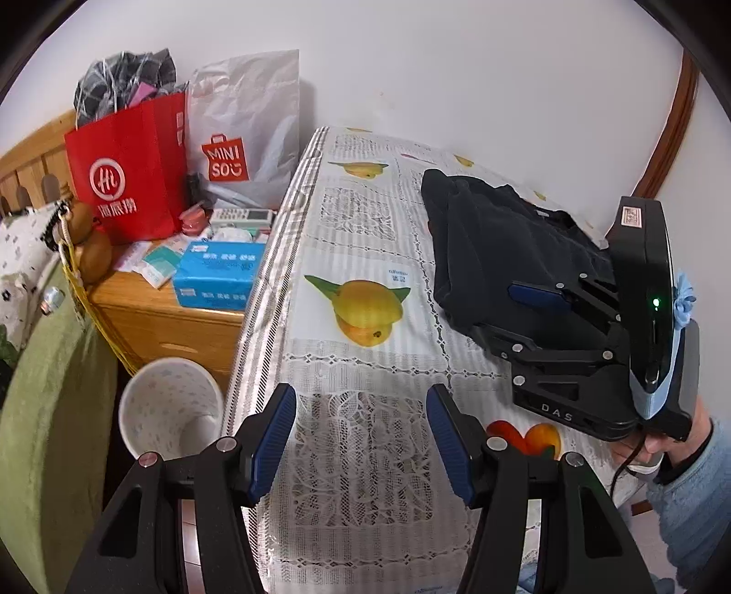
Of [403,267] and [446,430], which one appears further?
[403,267]

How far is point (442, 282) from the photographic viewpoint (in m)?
0.232

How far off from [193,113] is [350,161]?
0.968 feet

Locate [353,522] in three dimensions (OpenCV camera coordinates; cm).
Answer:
(-0.5, 10.2, 11.2)

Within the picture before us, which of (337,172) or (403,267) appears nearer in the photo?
(403,267)

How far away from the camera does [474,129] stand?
0.484 meters

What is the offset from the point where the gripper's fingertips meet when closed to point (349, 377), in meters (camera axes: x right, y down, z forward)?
(-0.008, 0.001, 0.033)

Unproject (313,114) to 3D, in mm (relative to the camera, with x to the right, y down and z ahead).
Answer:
(-105, -416, 463)

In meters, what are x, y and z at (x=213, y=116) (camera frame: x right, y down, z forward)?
(-0.245, -0.326, 0.322)

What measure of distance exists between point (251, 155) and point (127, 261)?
29.4 cm

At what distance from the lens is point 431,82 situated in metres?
0.406

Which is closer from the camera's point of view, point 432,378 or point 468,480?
point 468,480

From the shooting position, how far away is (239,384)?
14.8 centimetres

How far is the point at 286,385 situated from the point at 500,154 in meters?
0.682

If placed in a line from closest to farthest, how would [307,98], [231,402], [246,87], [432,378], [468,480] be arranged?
[468,480] < [231,402] < [432,378] < [246,87] < [307,98]

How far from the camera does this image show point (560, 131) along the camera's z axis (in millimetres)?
442

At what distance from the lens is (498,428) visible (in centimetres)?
16.4

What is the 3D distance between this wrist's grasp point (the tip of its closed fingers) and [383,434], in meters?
0.035

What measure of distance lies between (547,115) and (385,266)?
614 mm

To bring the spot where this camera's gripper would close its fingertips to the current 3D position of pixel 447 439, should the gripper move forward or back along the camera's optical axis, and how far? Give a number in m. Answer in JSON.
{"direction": "back", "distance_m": 0.045}

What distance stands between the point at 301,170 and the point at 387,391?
11.69 inches

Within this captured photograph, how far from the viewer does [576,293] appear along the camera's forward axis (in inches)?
6.21

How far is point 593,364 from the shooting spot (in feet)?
0.383

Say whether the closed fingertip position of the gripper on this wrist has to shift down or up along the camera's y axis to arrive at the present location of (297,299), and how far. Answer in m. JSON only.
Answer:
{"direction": "up", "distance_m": 0.047}

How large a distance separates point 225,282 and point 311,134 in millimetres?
392

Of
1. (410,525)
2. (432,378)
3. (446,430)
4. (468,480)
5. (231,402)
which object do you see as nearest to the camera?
(468,480)

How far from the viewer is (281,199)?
48.7 cm
